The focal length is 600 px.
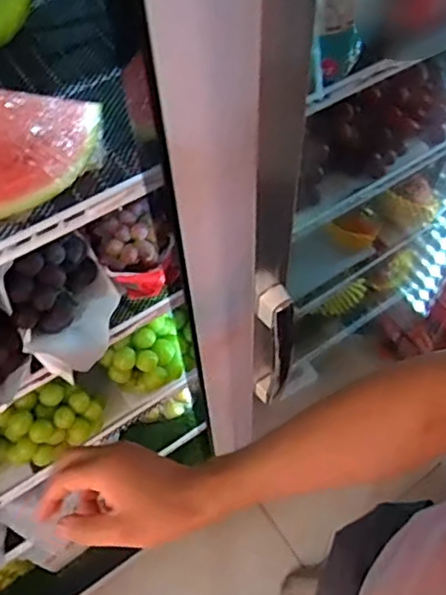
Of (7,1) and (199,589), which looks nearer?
(7,1)

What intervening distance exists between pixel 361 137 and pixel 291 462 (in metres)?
0.459

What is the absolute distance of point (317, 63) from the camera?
534 mm

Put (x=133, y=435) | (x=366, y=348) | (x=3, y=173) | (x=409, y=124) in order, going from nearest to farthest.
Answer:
(x=3, y=173) < (x=409, y=124) < (x=133, y=435) < (x=366, y=348)

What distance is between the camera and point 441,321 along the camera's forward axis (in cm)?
146.1

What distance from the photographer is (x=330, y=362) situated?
1.504m

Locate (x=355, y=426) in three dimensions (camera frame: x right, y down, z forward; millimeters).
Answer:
(110, 106, 492)

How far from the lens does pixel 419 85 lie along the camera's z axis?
0.804m

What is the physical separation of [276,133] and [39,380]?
406mm

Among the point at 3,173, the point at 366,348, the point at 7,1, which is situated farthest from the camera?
the point at 366,348

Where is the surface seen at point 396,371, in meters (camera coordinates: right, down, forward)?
(0.142, 0.060, 0.483)

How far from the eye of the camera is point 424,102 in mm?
813

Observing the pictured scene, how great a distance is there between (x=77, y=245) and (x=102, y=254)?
0.096 feet

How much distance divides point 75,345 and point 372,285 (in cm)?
78.3

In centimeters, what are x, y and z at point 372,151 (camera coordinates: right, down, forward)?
(20.2, -19.8, 78.6)

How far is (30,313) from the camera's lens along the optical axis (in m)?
0.639

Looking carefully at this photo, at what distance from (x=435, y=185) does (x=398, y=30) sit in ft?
1.558

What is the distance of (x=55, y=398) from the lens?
824 mm

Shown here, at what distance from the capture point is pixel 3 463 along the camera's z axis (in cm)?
86.7

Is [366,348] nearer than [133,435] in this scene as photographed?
No

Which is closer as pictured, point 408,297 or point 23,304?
point 23,304

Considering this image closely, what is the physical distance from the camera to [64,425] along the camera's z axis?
2.702ft

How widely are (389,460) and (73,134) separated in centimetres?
38.6
